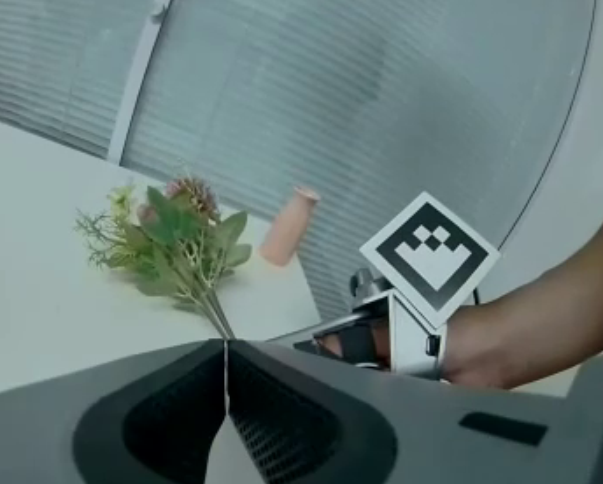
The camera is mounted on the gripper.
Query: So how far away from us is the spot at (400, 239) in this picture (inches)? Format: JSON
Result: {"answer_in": 6.3}
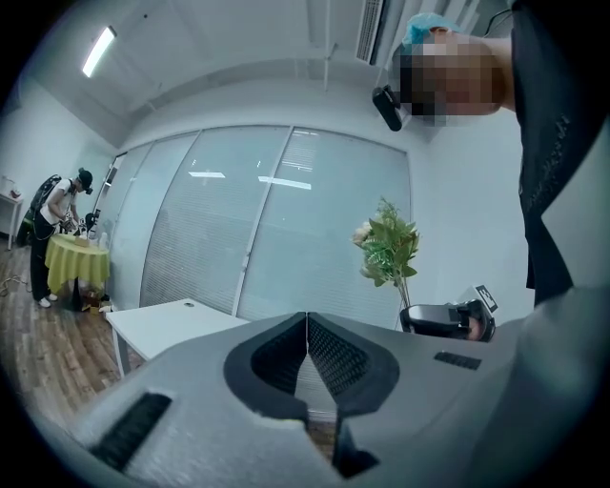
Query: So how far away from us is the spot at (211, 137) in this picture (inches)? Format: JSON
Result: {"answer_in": 43.4}
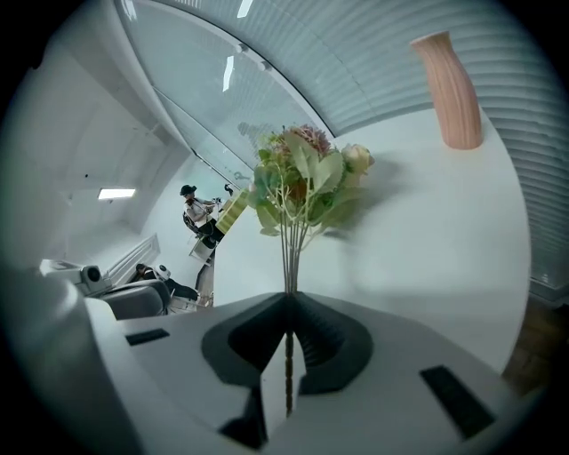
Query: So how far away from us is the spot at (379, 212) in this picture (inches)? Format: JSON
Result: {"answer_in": 5.1}
